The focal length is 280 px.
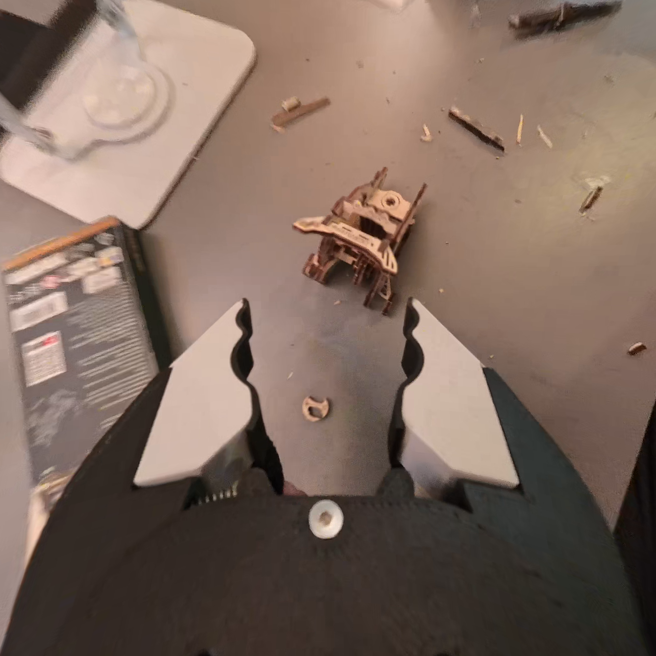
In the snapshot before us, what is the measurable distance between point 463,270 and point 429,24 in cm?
23.5

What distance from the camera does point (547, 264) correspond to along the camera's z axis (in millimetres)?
200

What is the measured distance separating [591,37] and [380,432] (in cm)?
37.0

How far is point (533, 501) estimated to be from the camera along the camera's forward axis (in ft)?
0.181

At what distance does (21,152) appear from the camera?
0.826ft

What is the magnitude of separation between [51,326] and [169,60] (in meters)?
0.263

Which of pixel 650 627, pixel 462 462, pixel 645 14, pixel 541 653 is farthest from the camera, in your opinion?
pixel 645 14

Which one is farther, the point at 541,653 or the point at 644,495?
the point at 644,495

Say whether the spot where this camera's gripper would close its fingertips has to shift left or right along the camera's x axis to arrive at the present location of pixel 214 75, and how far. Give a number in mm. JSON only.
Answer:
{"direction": "left", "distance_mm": 105}

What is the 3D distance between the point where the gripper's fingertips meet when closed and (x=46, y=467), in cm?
20.4

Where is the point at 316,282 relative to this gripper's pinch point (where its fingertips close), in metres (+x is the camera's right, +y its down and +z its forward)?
(-0.009, -0.020, 0.059)

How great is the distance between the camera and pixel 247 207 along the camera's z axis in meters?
0.229

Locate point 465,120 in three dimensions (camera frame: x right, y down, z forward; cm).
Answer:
(11.1, -16.8, 22.2)

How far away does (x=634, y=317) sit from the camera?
0.618ft

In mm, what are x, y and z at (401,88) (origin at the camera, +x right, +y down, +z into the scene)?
(64, -207, 238)

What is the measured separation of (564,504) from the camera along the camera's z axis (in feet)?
0.179

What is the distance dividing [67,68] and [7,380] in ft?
0.973

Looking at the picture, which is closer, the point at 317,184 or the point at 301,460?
the point at 301,460

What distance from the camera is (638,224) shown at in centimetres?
20.0

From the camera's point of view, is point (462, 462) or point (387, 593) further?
point (462, 462)

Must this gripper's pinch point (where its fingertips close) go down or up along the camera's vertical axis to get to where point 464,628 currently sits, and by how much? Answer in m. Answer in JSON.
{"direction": "down", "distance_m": 0.057}

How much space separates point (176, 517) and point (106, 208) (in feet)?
0.920

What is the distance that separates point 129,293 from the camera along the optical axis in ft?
0.635

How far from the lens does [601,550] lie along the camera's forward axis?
0.159 ft

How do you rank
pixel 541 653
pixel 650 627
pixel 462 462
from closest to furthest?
1. pixel 541 653
2. pixel 462 462
3. pixel 650 627

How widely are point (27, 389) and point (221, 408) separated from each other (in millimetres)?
205

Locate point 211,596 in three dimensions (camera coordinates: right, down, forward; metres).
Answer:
(-0.017, 0.040, 0.041)
